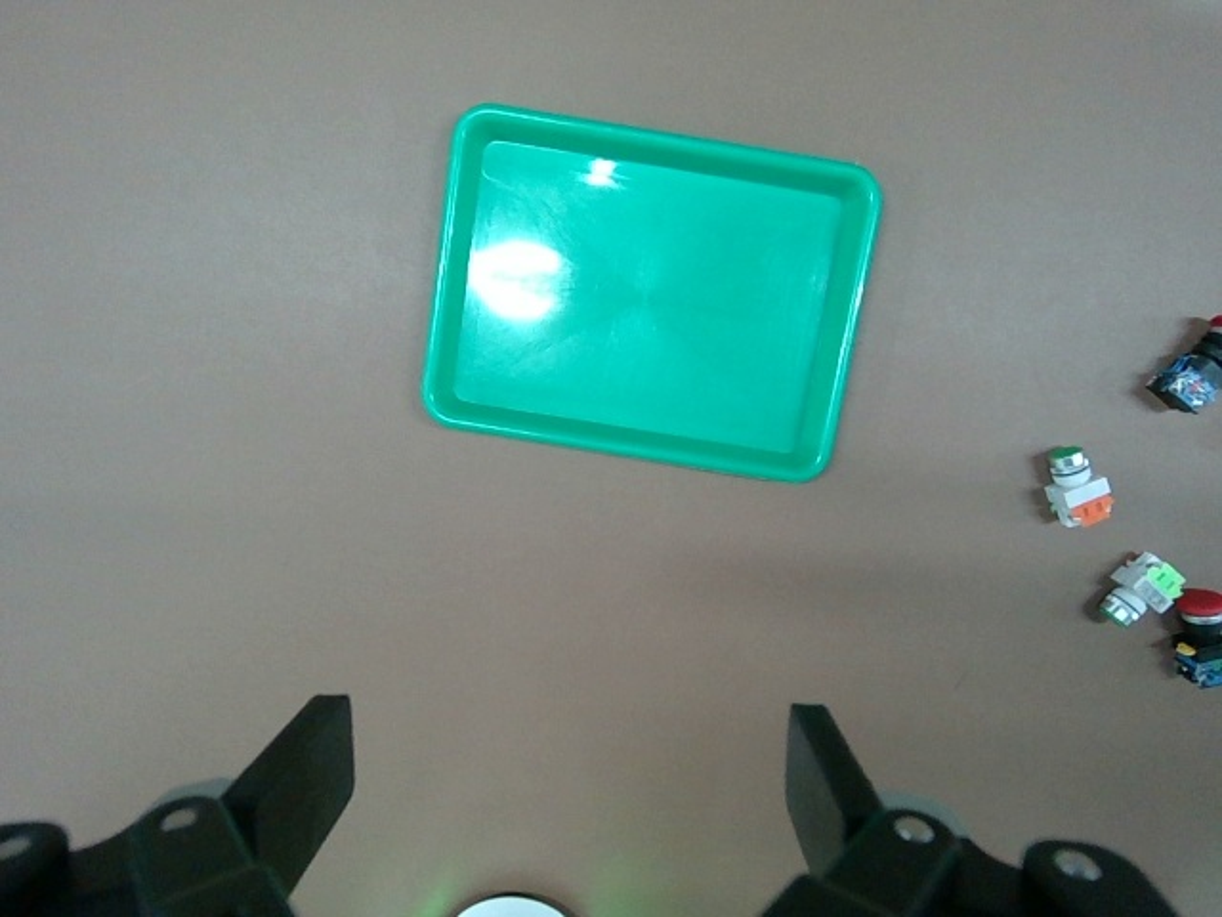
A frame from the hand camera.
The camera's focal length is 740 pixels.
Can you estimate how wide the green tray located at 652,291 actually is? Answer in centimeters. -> Maybe 33.5 centimeters.
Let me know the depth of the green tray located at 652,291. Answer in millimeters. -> The camera is 608 millimeters from the green tray located at 652,291.
